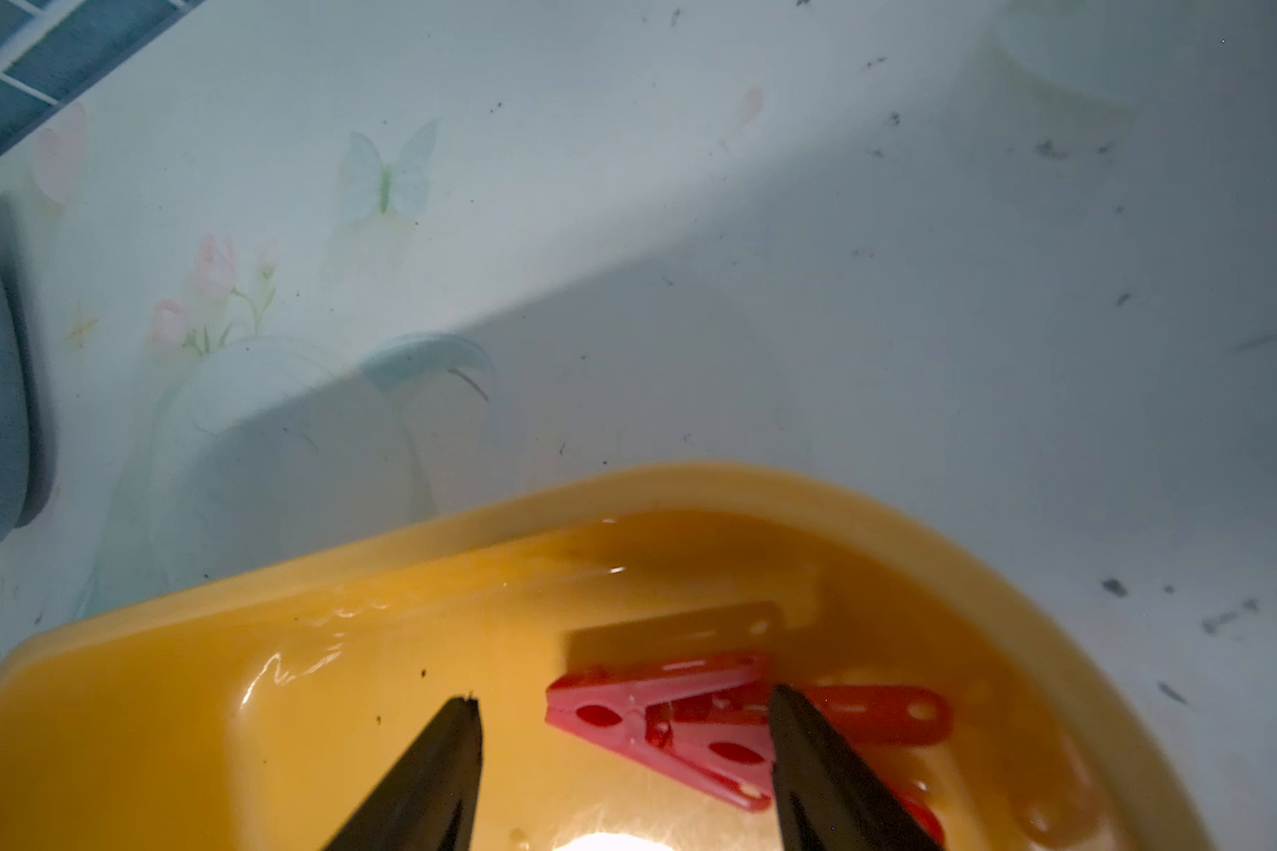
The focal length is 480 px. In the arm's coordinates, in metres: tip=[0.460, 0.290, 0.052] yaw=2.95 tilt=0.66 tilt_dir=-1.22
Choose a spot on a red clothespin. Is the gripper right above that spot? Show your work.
Red clothespin: pixel (679, 716)
Where the gripper would land: (649, 674)
Error right in the picture ≈ 0.008 m
Error up in the picture ≈ -0.009 m
Picture right, in the arm's axes = (cos(yaw), sin(yaw)) = (cos(2.95), sin(2.95)) = (-0.982, 0.190)
Picture up, in the arm's axes = (-sin(yaw), cos(yaw)) = (-0.190, -0.982)
Move = error right × picture right + error up × picture up = 0.008 × (-0.982, 0.190) + (-0.009) × (-0.190, -0.982) = (-0.006, 0.010) m
Goal = tip + move = (0.460, 0.290) + (-0.006, 0.010) = (0.454, 0.300) m
Length of the move = √((-0.006)² + 0.010²) = 0.012 m
Lined up (within 0.02 m)? 0.012 < 0.02, so yes
